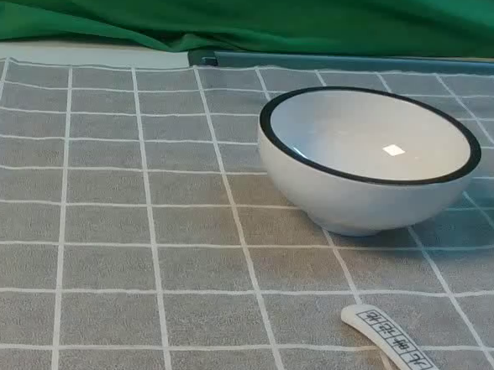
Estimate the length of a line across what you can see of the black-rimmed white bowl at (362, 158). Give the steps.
Physical size ≈ 10.3 cm
Edges: (260, 155), (473, 171)
Size in pixels = √((473 − 260)² + (171 − 155)²) = 214 px
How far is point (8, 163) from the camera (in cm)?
44.6
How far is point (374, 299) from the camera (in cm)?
36.3
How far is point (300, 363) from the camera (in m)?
0.323
